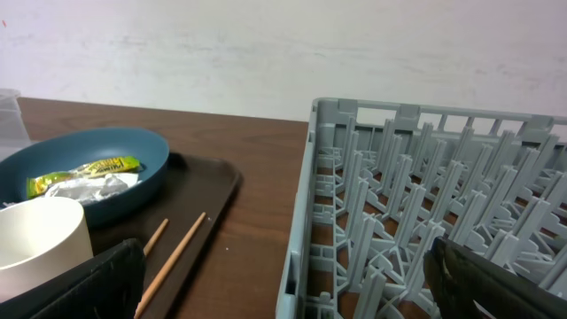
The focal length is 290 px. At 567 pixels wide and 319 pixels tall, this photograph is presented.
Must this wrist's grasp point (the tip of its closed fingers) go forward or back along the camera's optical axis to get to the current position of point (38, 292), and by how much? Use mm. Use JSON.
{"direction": "back", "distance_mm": 34}

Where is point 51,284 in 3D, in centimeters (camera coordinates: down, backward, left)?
(2.9, -6.4, 5.2)

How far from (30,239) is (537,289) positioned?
0.308 m

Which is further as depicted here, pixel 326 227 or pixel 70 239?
pixel 326 227

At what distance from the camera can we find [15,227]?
0.224m

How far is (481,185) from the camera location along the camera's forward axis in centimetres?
39.6

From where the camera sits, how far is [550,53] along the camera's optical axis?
0.487 metres

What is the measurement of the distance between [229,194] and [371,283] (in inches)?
9.48

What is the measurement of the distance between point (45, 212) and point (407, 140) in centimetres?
45.6

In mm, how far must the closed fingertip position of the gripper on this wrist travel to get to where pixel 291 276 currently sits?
92

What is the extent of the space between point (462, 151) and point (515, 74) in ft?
0.724

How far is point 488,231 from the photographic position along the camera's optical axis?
33.6cm

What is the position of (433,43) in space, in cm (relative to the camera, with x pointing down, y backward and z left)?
(-20.3, -50.5, -27.1)

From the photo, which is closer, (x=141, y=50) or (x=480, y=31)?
(x=480, y=31)

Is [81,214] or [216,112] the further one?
[216,112]

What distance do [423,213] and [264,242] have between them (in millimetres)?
201

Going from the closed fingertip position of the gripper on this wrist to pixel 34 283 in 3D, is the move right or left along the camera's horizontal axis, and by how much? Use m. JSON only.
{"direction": "left", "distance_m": 0.175}

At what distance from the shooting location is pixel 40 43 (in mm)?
611

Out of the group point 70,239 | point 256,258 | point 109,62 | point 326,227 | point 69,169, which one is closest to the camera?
point 70,239

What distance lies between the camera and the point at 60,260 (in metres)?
0.210

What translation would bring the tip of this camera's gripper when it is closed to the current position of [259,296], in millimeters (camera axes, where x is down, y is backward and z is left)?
(95, -175, 20)

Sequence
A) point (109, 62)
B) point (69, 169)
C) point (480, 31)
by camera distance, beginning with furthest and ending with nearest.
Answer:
1. point (109, 62)
2. point (480, 31)
3. point (69, 169)

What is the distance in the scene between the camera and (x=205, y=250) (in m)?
0.314

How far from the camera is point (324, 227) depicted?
0.336 m

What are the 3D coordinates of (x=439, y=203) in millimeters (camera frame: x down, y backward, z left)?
(53, -333, -185)

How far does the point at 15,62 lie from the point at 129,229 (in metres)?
0.604

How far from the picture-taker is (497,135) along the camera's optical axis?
1.447 ft
